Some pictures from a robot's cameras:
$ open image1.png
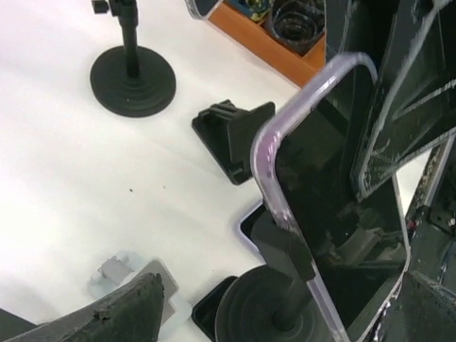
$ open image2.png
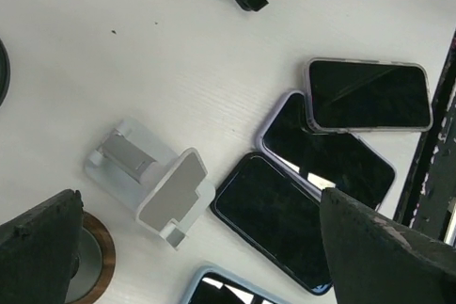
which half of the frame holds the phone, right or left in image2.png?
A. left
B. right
B
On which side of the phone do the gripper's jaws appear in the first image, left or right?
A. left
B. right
A
